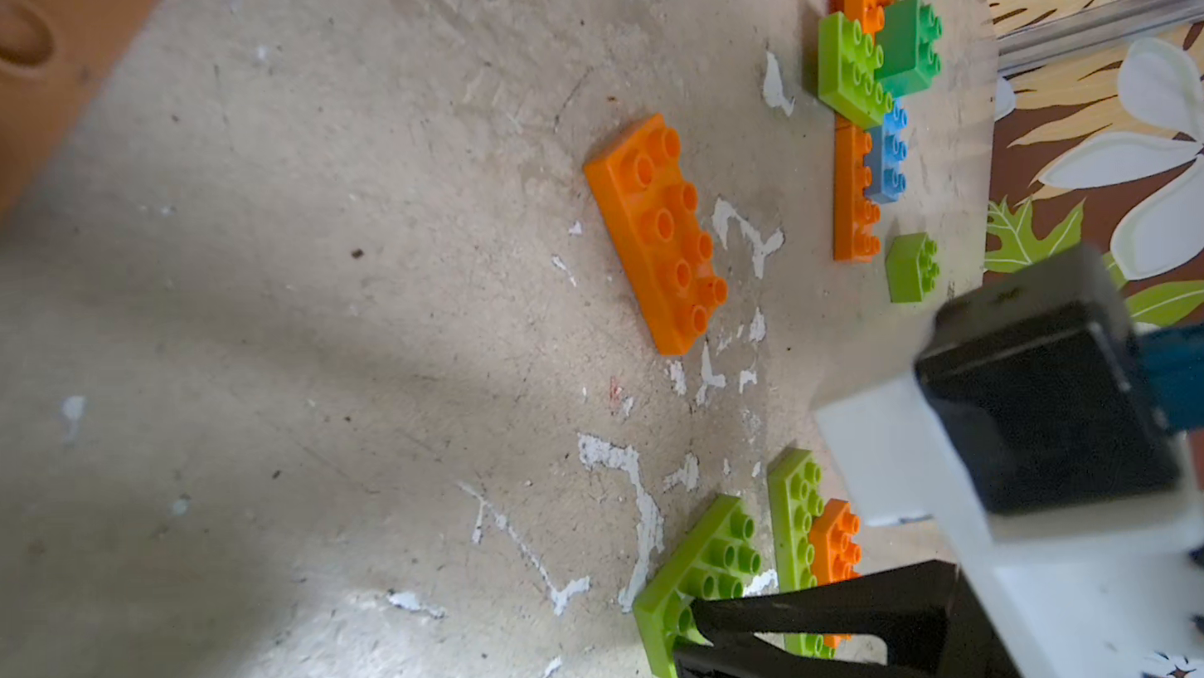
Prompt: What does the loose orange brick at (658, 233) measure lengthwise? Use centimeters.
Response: 6.3

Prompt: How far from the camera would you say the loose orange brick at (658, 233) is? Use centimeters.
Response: 16.3

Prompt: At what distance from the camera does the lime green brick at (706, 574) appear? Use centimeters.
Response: 19.7

